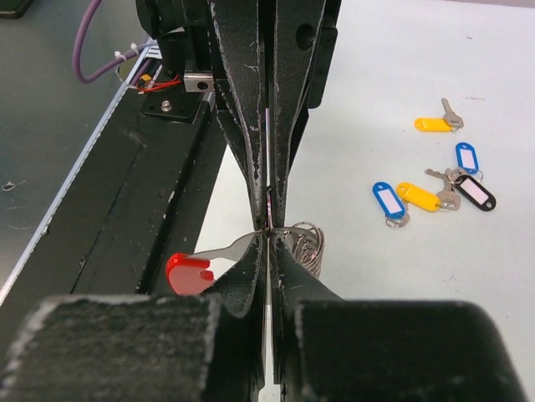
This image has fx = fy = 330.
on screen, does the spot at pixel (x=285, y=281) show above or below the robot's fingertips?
below
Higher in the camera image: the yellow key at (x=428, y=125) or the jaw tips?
the yellow key at (x=428, y=125)
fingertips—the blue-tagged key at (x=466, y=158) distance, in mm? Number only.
336
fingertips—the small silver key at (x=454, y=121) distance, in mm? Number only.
373
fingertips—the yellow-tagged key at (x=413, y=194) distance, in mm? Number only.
261
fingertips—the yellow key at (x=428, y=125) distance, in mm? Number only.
347
